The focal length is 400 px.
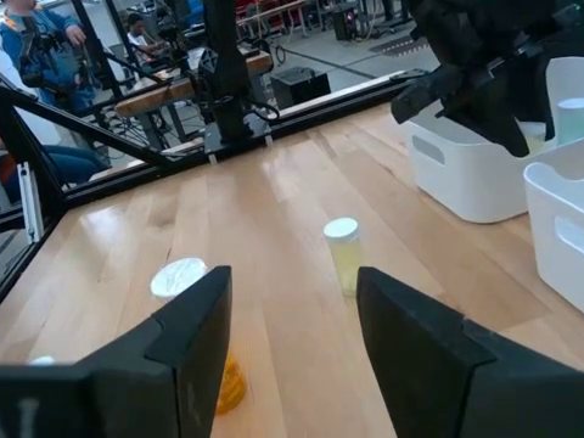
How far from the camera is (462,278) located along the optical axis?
11.63 inches

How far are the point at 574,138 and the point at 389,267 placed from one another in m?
0.207

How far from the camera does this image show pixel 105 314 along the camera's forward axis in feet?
1.204

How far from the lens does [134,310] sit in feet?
1.182

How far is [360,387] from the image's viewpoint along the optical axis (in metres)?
0.236

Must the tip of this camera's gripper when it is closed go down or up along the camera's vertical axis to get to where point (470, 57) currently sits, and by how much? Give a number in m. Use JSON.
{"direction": "up", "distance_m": 0.146}

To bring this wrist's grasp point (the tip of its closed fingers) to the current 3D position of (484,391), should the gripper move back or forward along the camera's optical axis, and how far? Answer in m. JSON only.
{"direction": "back", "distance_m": 0.052}

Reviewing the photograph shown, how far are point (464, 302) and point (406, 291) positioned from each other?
0.209 meters

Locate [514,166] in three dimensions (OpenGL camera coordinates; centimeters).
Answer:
(17.0, 4.1, -31.7)

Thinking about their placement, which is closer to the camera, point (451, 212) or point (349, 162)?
point (451, 212)

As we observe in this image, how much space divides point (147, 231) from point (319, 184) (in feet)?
0.742

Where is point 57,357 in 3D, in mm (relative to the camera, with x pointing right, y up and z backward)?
(-207, -122, -334)

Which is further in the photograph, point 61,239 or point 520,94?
point 61,239

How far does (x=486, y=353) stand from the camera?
0.064 meters

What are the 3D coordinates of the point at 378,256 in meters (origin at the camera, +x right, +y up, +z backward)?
(0.072, -0.031, -0.339)

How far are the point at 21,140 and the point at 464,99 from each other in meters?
0.625

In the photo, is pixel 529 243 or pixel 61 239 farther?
pixel 61 239

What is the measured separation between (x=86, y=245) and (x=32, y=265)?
0.255ft

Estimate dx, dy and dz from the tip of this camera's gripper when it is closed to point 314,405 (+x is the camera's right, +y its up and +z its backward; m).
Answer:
(0.011, -0.090, -0.122)

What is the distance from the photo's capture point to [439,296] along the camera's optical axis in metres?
0.284

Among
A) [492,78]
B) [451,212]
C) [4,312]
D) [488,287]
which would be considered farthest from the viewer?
[4,312]

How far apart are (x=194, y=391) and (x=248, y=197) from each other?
438 mm

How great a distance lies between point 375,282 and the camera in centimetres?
9.5

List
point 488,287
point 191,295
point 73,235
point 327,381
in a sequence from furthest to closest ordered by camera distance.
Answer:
point 73,235
point 488,287
point 327,381
point 191,295

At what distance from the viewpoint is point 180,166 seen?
2.167ft

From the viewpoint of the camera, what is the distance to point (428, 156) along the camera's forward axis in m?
0.378

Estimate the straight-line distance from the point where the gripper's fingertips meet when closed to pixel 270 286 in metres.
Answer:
0.229
